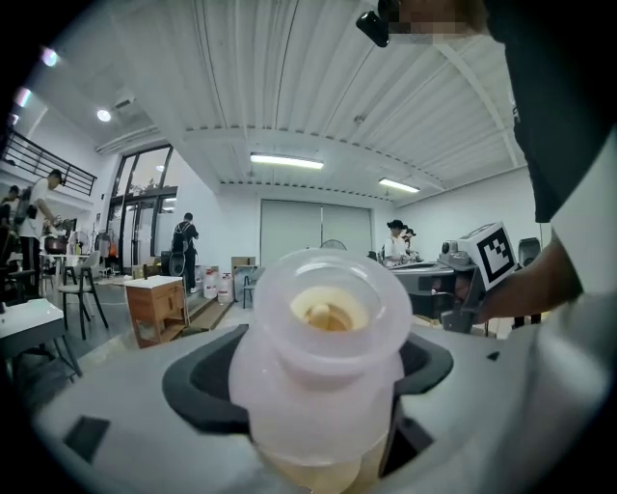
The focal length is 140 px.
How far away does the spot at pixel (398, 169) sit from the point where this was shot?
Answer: about 2295 millimetres
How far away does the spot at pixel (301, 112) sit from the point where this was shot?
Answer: about 1458 millimetres
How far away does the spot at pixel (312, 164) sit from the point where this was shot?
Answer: about 2148 millimetres
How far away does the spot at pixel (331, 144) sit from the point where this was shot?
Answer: about 1959 millimetres
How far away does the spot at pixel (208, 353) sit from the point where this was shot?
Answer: about 61 millimetres
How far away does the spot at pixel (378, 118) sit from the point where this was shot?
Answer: about 1443 millimetres
